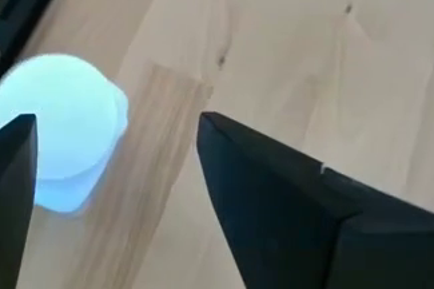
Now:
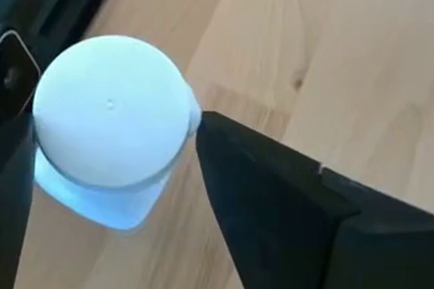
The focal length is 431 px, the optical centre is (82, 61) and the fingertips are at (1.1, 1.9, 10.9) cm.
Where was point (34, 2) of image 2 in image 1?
out of view
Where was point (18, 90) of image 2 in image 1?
out of view
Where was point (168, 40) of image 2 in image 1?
[113, 24]
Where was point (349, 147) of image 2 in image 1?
[259, 115]
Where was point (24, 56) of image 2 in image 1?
out of view
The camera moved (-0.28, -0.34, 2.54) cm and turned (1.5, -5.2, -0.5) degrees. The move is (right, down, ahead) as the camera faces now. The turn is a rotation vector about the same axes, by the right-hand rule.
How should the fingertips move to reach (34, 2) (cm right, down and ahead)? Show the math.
Match in image 1: out of view, so can't triangulate
Depth ≈ 17.6 cm
Right of the camera = (x − centre x) × depth / focal length = (34 − 82) × 17.6 / 431 = -2.0 cm
Down from the camera = (y − centre y) × depth / focal length = (2 − 61) × 17.6 / 431 = -2.4 cm
From the fingertips = (right, down, depth) − fingertips = (-2.0, -2.4, 17.6) − (1.1, 1.9, 10.9) = (-3.1, -4.3, 6.7) cm
Between the fingers? no
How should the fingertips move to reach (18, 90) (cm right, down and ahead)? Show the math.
Match in image 1: out of view, so can't triangulate
Depth ≈ 16.6 cm
Right of the camera = (x − centre x) × depth / focal length = (18 − 82) × 16.6 / 431 = -2.5 cm
Down from the camera = (y − centre y) × depth / focal length = (90 − 61) × 16.6 / 431 = 1.1 cm
From the fingertips = (right, down, depth) − fingertips = (-2.5, 1.1, 16.6) − (1.1, 1.9, 10.9) = (-3.6, -0.8, 5.7) cm
Between the fingers? no
